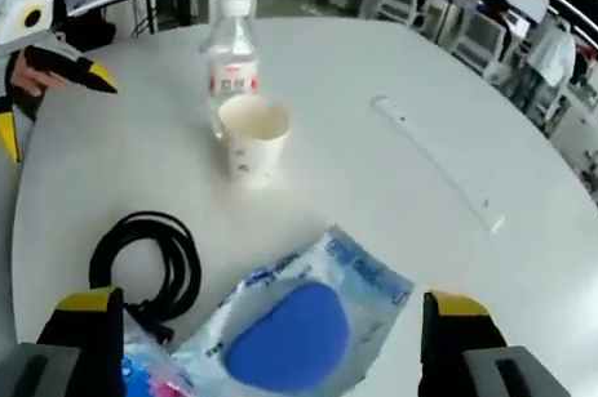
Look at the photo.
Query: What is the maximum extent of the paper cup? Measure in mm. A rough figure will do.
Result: 95 mm
